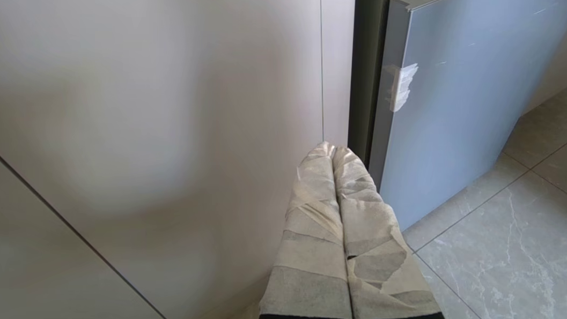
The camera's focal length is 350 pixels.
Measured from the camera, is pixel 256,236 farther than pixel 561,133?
no
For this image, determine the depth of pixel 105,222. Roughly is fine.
538 millimetres
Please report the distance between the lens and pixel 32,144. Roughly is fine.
414 millimetres
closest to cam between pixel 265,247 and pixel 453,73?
pixel 453,73
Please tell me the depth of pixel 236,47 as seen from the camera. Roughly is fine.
491 millimetres
